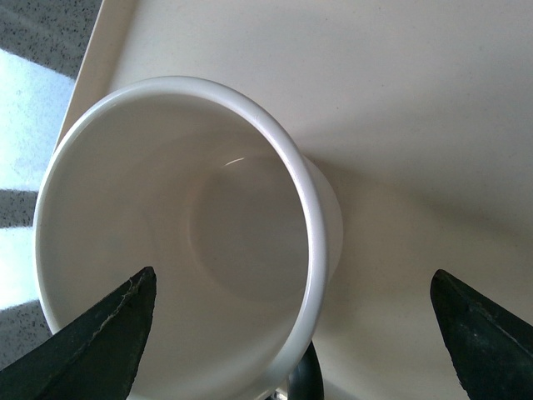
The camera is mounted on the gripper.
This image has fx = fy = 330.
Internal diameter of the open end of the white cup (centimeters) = 8.5
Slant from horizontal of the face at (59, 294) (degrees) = 64
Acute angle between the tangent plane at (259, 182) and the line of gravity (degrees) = 88
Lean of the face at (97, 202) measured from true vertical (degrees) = 5
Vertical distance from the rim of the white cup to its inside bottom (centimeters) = 8.7
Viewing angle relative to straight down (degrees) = 19
